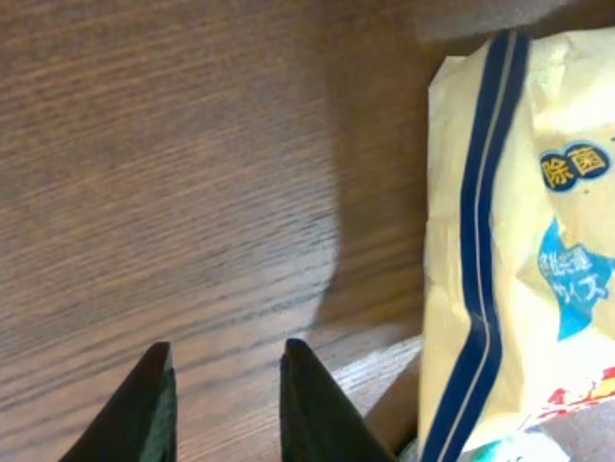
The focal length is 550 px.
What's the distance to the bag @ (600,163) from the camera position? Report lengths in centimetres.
15.7 cm
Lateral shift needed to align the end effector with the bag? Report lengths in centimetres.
10.6 cm right
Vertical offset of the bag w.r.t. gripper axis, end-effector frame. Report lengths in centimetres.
0.6 cm up
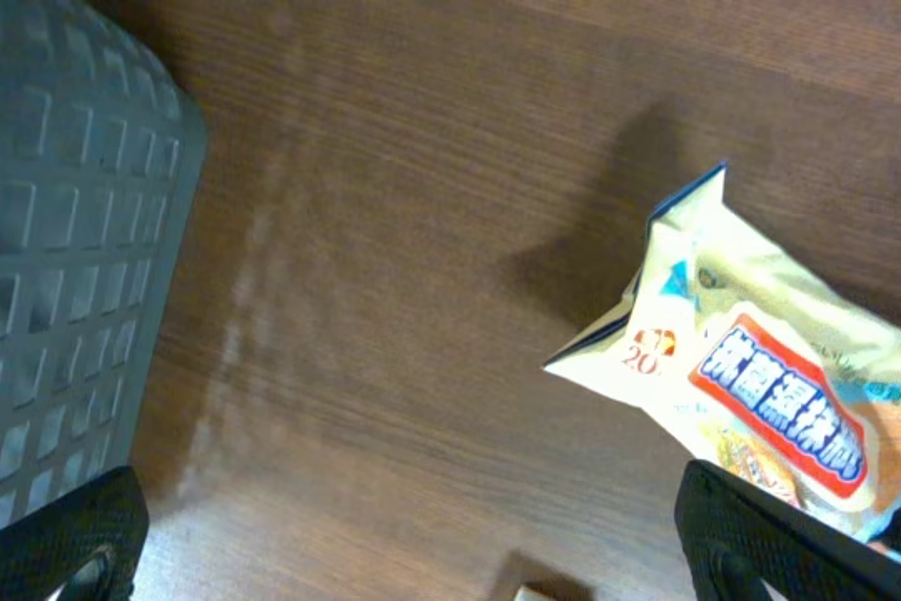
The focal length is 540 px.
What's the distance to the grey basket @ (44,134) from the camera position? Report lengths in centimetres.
20.2 cm
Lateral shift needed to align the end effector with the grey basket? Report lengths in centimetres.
13.9 cm left
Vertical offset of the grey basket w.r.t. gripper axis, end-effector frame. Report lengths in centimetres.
4.0 cm up
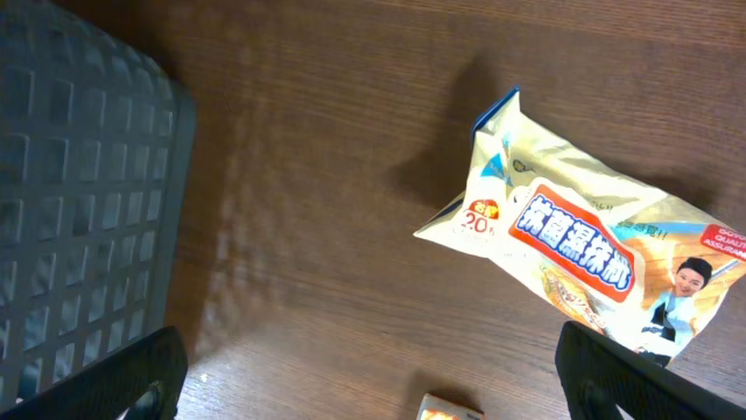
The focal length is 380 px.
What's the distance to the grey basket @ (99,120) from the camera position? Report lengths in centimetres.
24.7 cm
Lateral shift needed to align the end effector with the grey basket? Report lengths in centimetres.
18.1 cm left
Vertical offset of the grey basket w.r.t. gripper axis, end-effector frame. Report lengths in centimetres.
1.7 cm up
